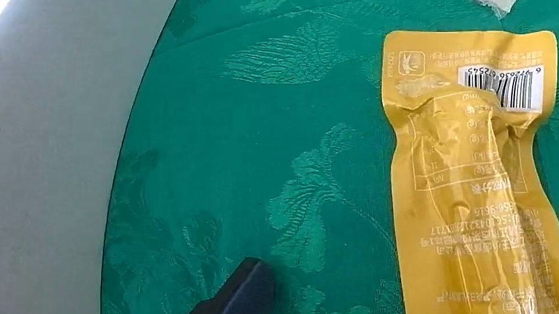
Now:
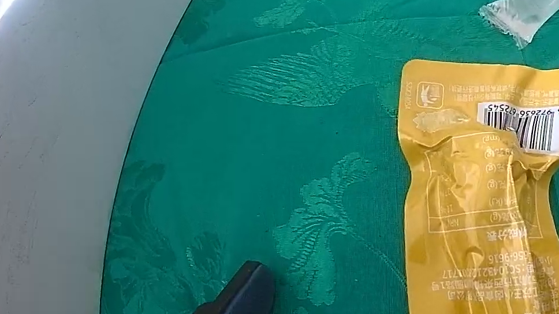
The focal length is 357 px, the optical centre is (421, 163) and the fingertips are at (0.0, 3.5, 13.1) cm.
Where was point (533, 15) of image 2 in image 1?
out of view
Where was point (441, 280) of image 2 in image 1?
[430, 236]
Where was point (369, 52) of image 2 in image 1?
[353, 30]
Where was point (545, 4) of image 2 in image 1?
out of view
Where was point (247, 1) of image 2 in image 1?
out of view
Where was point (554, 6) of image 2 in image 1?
out of view
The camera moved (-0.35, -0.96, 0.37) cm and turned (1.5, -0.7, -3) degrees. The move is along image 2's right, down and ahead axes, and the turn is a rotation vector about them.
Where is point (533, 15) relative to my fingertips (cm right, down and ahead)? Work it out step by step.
Match in image 1: out of view, so can't triangulate
Estimated depth ~ 15.8 cm
Right of the camera ~ 5.5 cm
Down from the camera ~ -7.2 cm
From the fingertips = (right, down, depth) - fingertips = (5.5, -7.2, 15.8) - (0.0, 3.5, 13.1) = (5.5, -10.7, 2.7) cm
Between the fingers? no
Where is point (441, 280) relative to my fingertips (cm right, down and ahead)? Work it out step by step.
Match in image 1: (430, 236)
Lens distortion: too large to triangulate
Estimated depth ~ 9.5 cm
Right of the camera = (x - centre x) * depth / focal length = (441 - 421) * 9.5 / 357 = 0.5 cm
Down from the camera = (y - centre y) * depth / focal length = (280 - 163) * 9.5 / 357 = 3.1 cm
From the fingertips = (right, down, depth) - fingertips = (0.5, 3.1, 9.5) - (0.0, 3.5, 13.1) = (0.5, -0.4, -3.6) cm
Between the fingers? maybe
